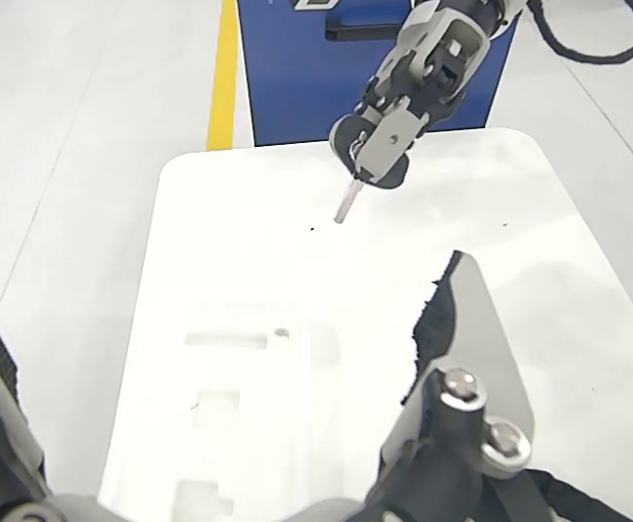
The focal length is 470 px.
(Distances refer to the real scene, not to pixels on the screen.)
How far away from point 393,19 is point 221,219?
0.391 meters

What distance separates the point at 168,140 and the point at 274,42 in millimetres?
1113

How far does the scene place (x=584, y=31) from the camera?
83.71 inches

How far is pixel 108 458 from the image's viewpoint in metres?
0.442

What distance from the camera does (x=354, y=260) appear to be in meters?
0.652

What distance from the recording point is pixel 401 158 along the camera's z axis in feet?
1.098

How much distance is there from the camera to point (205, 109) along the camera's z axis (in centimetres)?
183.3

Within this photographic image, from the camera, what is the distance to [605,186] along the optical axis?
5.227 feet

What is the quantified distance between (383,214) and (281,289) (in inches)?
7.56

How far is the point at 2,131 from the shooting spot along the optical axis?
5.809 ft

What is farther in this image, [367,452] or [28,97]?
[28,97]

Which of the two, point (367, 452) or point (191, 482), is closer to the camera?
point (191, 482)

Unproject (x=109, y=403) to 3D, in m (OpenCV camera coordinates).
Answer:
(-0.516, 0.367, 1.126)

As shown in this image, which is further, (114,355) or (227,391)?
(114,355)

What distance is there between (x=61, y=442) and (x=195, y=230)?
2.515ft

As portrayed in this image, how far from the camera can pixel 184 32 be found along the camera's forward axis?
7.238 feet

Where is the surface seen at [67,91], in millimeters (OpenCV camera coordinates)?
(-1124, -780, 1931)
